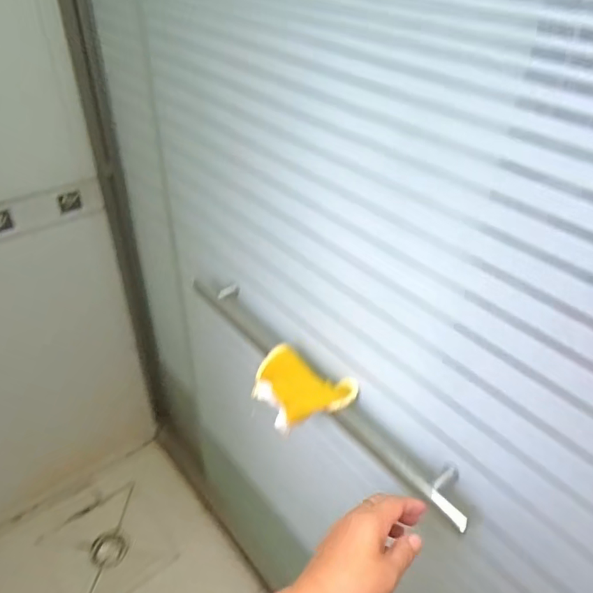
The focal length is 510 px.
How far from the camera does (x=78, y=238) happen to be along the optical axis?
1391mm

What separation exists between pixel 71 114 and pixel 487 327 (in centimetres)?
90.7

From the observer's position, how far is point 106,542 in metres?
1.43

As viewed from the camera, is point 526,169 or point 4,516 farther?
point 4,516

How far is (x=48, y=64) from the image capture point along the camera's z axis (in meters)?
0.94

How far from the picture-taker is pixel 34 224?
3.476 feet

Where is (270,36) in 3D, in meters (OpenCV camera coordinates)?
(-0.028, -0.281, 0.551)

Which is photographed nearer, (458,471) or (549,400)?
(549,400)

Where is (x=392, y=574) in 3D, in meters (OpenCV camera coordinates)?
(0.076, 0.222, 0.407)

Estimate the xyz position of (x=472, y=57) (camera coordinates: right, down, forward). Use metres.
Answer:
(0.139, -0.189, 0.402)

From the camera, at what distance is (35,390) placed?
1.54 m

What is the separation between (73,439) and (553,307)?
5.362 ft

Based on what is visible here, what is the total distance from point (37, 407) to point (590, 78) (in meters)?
1.65

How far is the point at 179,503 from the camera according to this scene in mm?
1457

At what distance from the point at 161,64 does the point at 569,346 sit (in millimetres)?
616

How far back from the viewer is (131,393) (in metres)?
1.74

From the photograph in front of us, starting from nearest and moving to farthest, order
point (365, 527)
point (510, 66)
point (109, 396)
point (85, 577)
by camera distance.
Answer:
point (510, 66) < point (365, 527) < point (85, 577) < point (109, 396)

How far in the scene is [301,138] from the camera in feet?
1.96

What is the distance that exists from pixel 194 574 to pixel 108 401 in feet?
2.09

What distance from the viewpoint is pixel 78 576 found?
1.37 metres

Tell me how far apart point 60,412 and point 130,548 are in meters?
0.48

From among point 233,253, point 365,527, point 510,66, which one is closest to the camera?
point 510,66

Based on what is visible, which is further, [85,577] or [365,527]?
[85,577]
